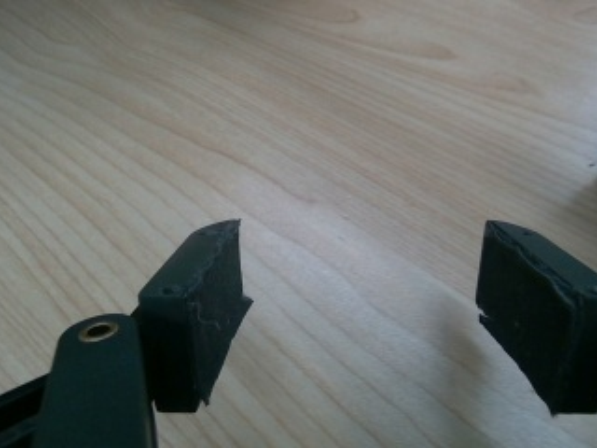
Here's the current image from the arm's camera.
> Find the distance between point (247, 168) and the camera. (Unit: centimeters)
approx. 15.5 cm
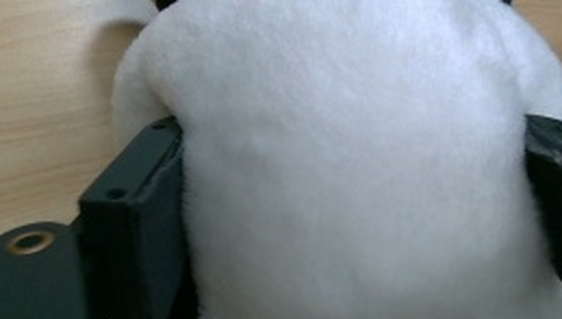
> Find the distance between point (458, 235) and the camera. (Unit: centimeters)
approx. 7.6 cm
